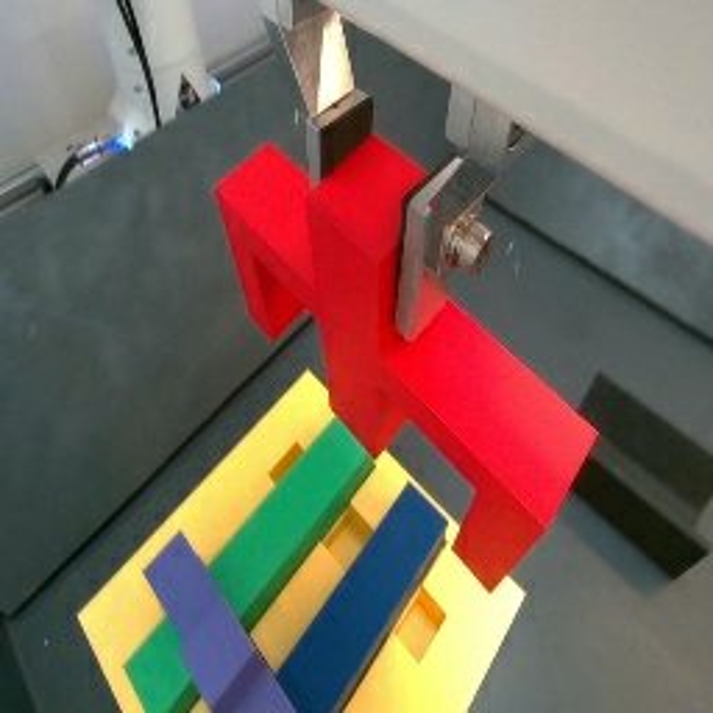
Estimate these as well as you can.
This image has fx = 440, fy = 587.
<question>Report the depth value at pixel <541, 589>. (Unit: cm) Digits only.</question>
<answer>37</answer>
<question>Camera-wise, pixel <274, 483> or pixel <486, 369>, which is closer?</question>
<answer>pixel <486, 369></answer>
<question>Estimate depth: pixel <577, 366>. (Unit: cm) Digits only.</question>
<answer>48</answer>
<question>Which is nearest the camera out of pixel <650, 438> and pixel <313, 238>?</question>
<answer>pixel <313, 238></answer>
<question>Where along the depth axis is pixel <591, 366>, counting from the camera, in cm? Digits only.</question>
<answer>48</answer>
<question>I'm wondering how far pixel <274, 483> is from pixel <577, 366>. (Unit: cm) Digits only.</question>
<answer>34</answer>
